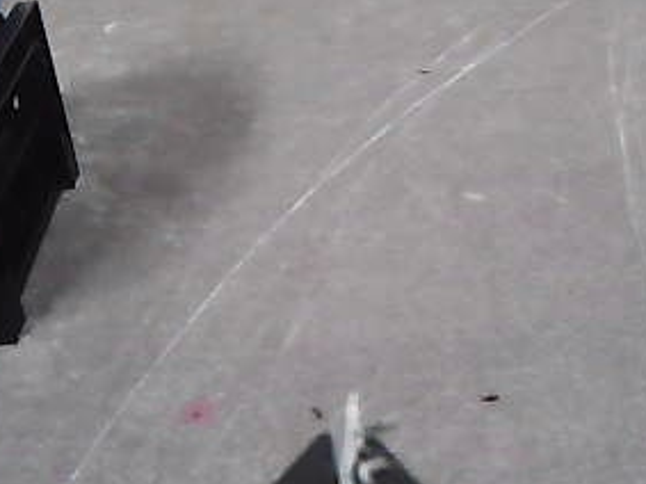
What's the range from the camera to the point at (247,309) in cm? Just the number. 35.3
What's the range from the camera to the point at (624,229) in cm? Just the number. 37.9
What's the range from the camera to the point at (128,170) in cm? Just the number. 44.4
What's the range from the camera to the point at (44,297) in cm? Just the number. 36.9
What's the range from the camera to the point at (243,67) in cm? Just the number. 52.8
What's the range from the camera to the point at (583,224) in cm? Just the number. 38.3
